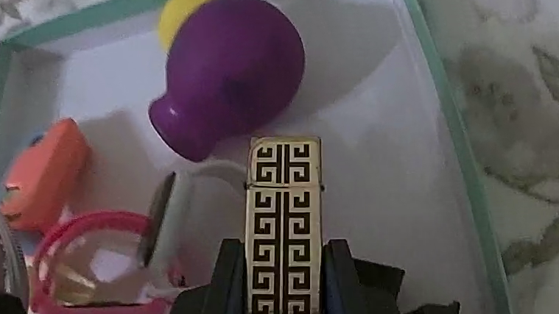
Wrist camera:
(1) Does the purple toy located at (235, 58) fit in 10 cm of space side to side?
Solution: Yes.
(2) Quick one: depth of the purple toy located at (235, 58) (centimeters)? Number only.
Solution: 16.6
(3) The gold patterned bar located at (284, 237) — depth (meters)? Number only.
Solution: 0.114
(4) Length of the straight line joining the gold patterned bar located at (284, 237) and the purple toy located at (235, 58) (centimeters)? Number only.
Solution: 7.7
